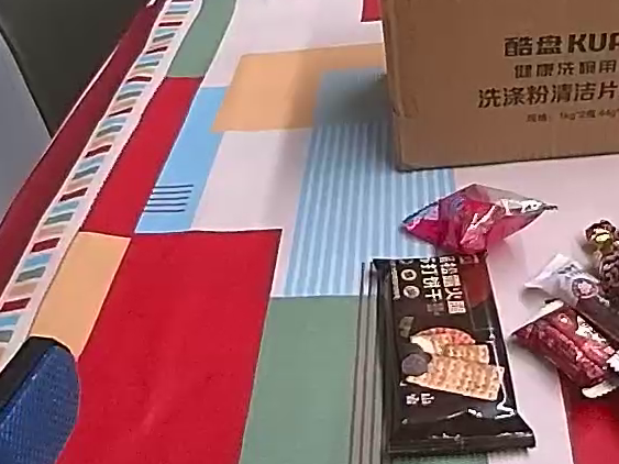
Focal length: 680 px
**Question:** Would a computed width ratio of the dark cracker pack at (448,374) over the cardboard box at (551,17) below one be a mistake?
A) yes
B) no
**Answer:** B)

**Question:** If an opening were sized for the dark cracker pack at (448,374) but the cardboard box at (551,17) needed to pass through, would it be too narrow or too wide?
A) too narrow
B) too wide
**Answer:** A)

